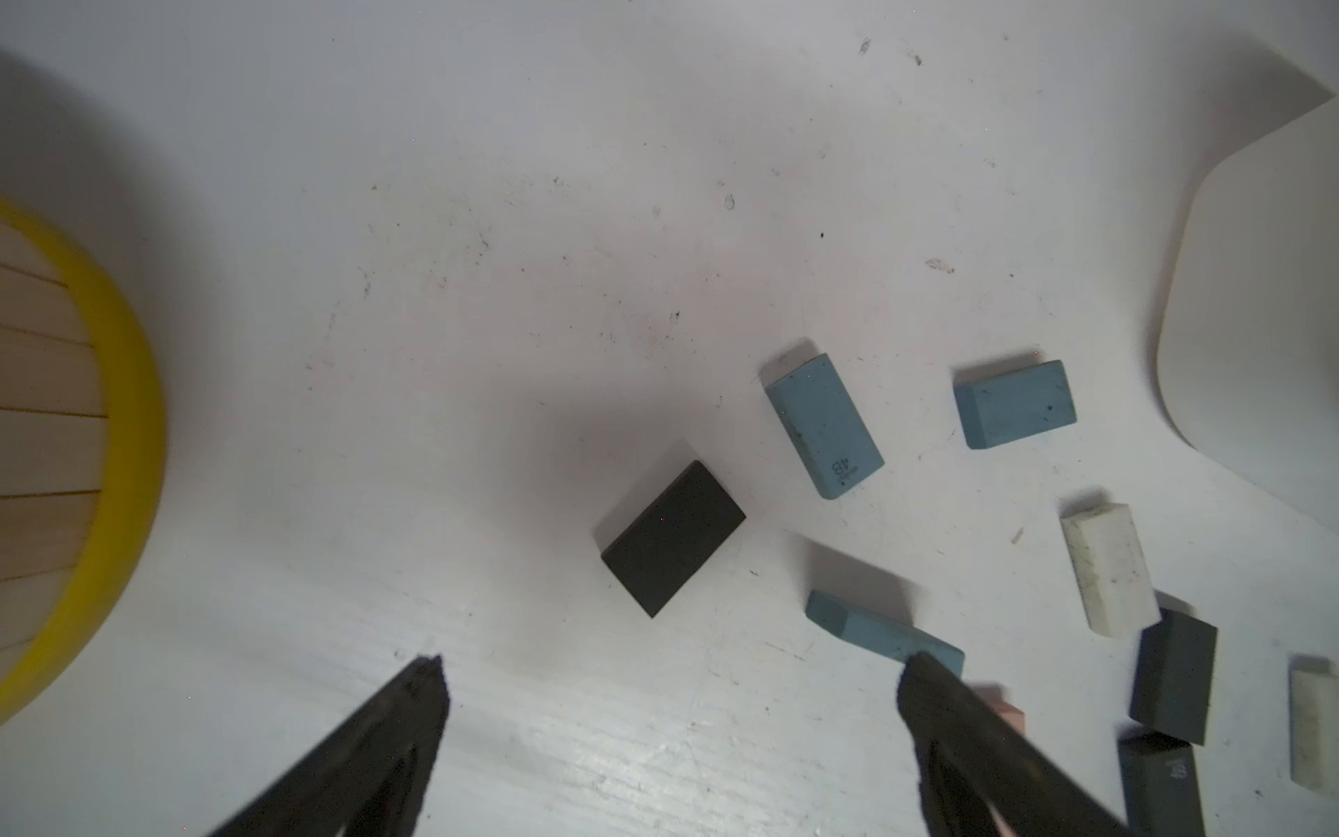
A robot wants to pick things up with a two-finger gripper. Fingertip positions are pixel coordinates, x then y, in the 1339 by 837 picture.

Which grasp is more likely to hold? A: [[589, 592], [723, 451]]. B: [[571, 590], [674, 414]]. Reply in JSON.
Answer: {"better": "A", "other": "slips"}

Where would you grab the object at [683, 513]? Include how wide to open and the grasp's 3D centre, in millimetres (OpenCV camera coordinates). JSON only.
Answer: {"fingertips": [[625, 478], [718, 589]], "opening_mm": 48, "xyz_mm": [2, 40, 161]}

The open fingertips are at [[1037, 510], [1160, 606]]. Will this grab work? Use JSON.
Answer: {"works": false, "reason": "slips"}

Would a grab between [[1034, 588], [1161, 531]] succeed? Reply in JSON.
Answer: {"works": true}

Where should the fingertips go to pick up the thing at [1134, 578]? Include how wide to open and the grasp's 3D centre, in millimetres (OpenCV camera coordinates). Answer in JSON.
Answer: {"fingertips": [[1047, 654], [1151, 489]], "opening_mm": 82, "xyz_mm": [177, 60, 190]}

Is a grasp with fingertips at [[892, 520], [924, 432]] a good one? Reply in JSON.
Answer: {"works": false, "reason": "misses"}

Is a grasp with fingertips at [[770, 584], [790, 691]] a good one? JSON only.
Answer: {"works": false, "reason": "slips"}

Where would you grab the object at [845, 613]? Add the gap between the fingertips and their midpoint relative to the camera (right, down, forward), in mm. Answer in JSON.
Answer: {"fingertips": [[858, 676], [880, 578]], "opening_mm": 32, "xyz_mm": [72, 72, 167]}

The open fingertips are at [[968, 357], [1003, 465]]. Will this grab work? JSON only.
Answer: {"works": true}

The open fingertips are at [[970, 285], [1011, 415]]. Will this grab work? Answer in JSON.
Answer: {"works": false, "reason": "finger_hits_object"}

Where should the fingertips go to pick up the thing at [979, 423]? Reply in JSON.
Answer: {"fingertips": [[993, 345], [1024, 465]]}

